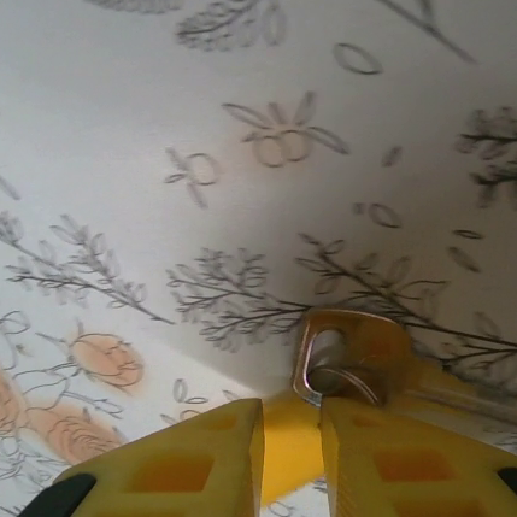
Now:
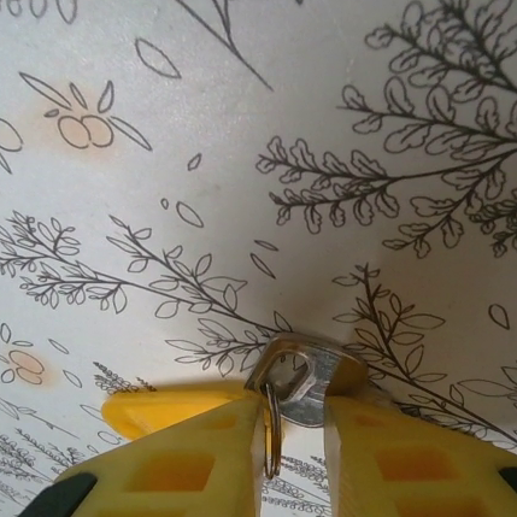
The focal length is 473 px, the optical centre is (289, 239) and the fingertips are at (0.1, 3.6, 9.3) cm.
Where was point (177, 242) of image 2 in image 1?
[370, 250]
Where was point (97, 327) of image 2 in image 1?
[276, 367]
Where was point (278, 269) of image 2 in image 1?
[482, 260]
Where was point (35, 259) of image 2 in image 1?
[219, 298]
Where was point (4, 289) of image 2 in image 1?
[184, 339]
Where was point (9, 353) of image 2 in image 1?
[180, 415]
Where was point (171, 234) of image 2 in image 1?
[364, 242]
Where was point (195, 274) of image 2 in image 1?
[389, 283]
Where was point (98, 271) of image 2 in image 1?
[283, 300]
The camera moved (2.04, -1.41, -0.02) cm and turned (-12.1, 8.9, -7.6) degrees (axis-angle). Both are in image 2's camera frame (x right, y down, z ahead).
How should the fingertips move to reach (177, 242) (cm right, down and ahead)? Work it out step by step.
Same point in image 1: (370, 250)
Lens distortion: small
Without the rotation = (370, 250) rotated by (12.1, -8.9, 7.6) degrees = (301, 156)
Shift in x = 301 - 177 = 124 px
Pixels from centre = 301 - 289 = 12 px
Depth = (focal length * move right - pixels from centre * move ahead) / shift = (473 * 2.04 - 12 * (-0.02)) / 124 = (964.92 - (-0.24)) / 124 = 965.16 / 124 = 7.8 cm
Right of the camera = (x - centre x) * depth / focal length = (177 - 289) * 7.8 / 473 = -1.8 cm
Down from the camera = (y - centre y) * depth / focal length = (242 - 239) * 7.8 / 473 = 0.0 cm
Offset = (right, down, depth) - fingertips = (-1.8, 0.0, 7.8) - (0.1, 3.6, 9.3) = (-1.9, -3.6, -1.5) cm
Between the fingers? no
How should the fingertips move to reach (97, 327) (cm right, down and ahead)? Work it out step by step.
Same point in image 1: (276, 367)
Lens distortion: small
Without the rotation = (276, 367) rotated by (12.1, -8.9, 7.6) degrees = (193, 258)
Shift in x = 193 - 97 = 96 px
Pixels from centre = 193 - 289 = -96 px
Depth = (focal length * move right - pixels from centre * move ahead) / shift = (473 * 2.04 - (-96) * (-0.02)) / 96 = (964.92 - 1.92) / 96 = 963 / 96 = 10.0 cm
Right of the camera = (x - centre x) * depth / focal length = (97 - 289) * 10.0 / 473 = -4.1 cm
Down from the camera = (y - centre y) * depth / focal length = (327 - 239) * 10.0 / 473 = 1.9 cm
Offset = (right, down, depth) - fingertips = (-4.1, 1.9, 10.0) - (0.1, 3.6, 9.3) = (-4.2, -1.7, 0.7) cm
Between the fingers? maybe
